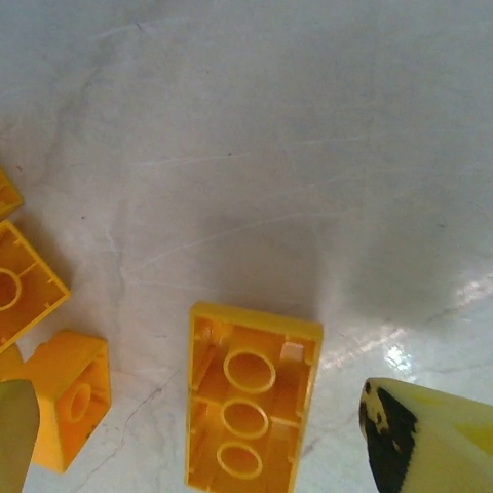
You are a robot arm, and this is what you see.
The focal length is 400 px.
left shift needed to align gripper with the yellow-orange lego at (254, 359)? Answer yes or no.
No.
